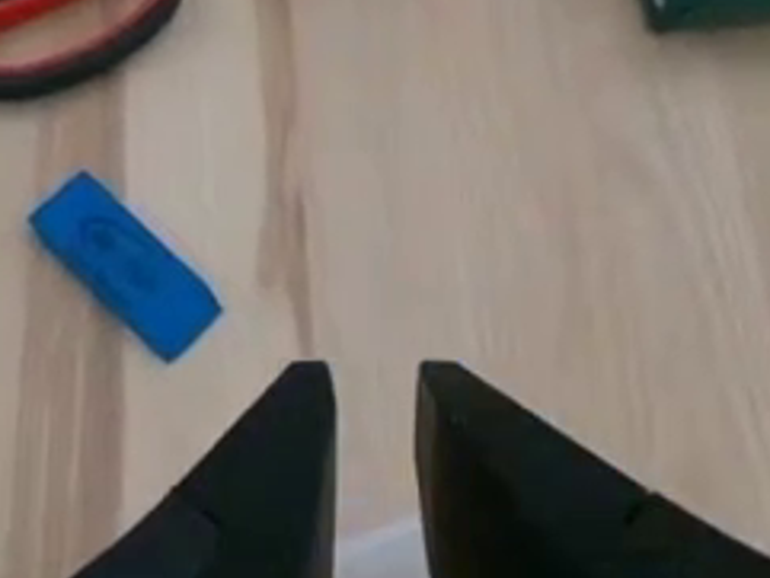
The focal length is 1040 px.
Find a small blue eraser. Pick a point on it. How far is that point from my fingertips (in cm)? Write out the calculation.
Where the fingertips would meet: at (370, 398), depth: about 10.9 cm
Small blue eraser: at (91, 231), depth: about 25.3 cm
Ahead = object depth - fingertip depth = 25.3 - 10.9 = 14.4 cm
Right of the fingertips: about -5.4 cm
Down from the fingertips: about -1.6 cm
Distance = sqrt(ahead^2 + right^2 + down^2) = sqrt(14.4^2 + (-5.4)^2 + (-1.6)^2) = 15.5 cm
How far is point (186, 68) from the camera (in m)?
0.285
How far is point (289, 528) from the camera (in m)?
0.069
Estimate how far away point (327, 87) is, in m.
0.293
